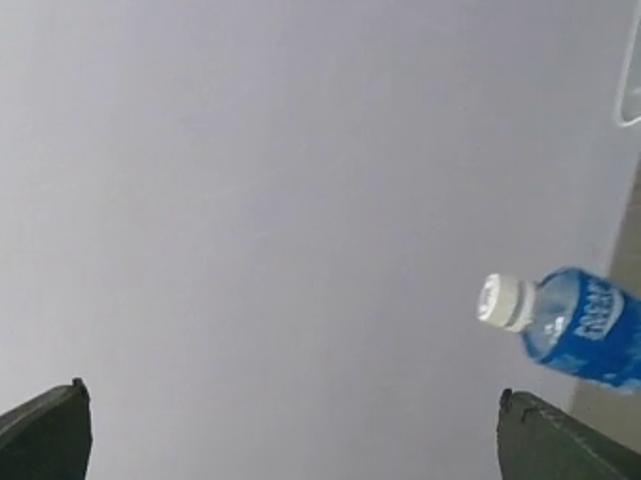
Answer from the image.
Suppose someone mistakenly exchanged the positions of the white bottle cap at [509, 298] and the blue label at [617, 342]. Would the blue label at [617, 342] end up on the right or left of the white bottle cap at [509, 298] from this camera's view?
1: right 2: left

2

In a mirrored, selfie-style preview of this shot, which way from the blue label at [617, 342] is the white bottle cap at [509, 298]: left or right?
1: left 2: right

2

